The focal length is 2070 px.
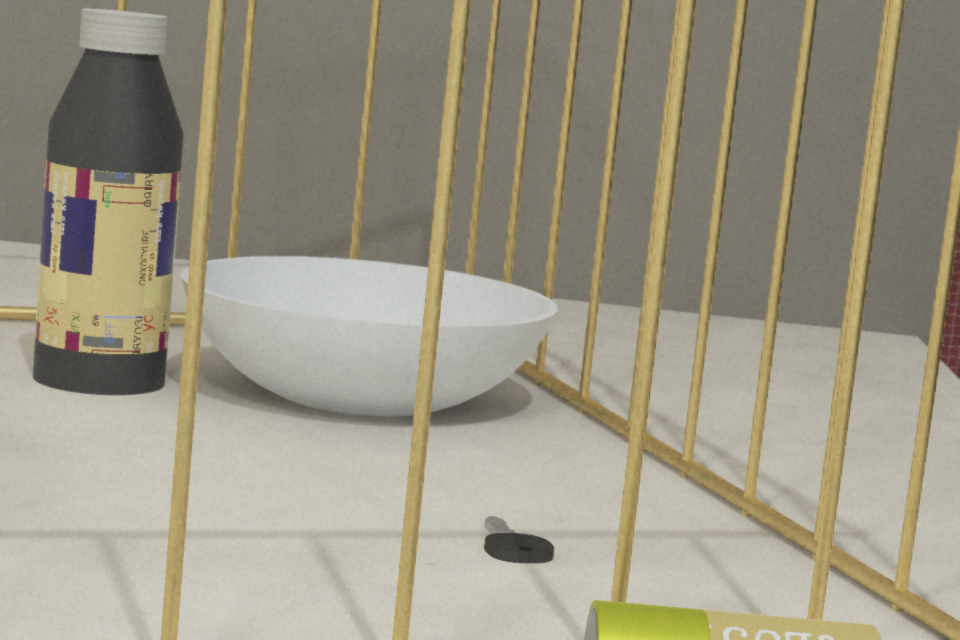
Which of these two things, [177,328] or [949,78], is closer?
[177,328]

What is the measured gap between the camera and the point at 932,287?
103.9 cm

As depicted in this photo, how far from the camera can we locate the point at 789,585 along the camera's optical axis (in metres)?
0.585

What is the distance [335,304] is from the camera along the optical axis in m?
0.825

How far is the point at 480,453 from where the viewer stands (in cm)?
70.3

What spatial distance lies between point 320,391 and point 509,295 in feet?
0.368

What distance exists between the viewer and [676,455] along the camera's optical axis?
704mm

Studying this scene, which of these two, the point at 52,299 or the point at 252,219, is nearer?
the point at 52,299

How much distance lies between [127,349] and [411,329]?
0.107 meters

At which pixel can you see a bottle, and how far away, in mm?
(110,214), 721 mm

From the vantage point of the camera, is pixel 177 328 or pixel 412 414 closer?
pixel 412 414

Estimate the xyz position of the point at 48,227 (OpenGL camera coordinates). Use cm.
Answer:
(-15.3, 3.3, -73.1)

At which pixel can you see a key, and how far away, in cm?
[515, 544], 58.6 cm

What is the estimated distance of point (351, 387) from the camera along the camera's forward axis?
2.352ft

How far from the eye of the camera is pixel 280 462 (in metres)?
0.664

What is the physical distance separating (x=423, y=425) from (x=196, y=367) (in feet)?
0.176

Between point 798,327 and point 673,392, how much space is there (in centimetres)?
21.1

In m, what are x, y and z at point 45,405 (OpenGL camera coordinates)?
(-0.149, -0.029, -0.709)

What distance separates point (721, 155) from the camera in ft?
2.232
